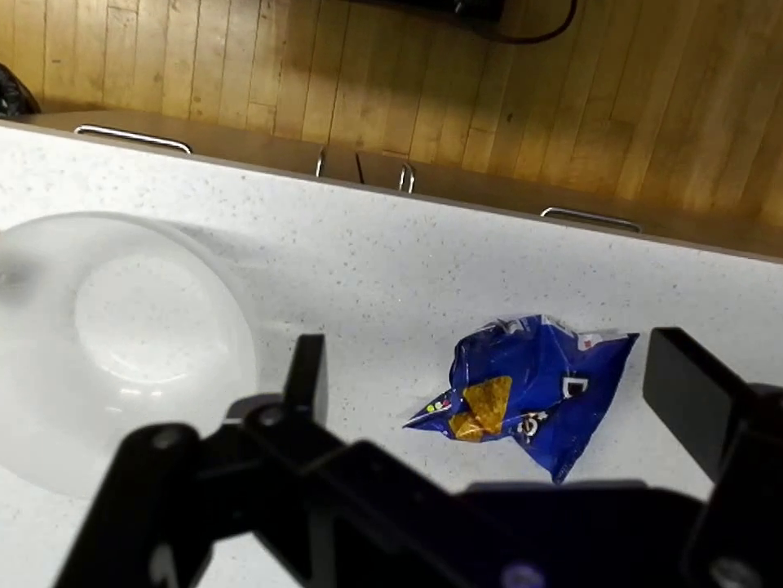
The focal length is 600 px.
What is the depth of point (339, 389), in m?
0.486
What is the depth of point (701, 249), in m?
0.470
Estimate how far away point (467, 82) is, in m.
1.264
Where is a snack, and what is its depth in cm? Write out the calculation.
Location: (534, 372)
Edges: (455, 355), (605, 411)
Apparent span = sqrt((605 - 455)**2 + (411 - 355)**2) = 160 px
Actual span ~ 12.4 cm
Depth = focal length * actual span / apparent span = 600 * 12.4 / 160 = 46.5 cm
